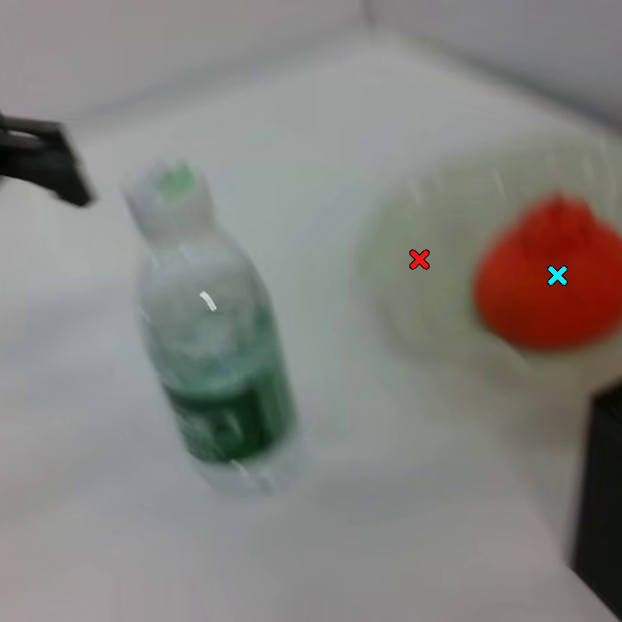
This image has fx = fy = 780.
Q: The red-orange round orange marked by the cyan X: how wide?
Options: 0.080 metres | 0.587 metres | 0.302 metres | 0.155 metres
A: 0.080 metres
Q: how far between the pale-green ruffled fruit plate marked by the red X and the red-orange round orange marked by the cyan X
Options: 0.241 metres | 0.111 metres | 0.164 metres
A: 0.111 metres
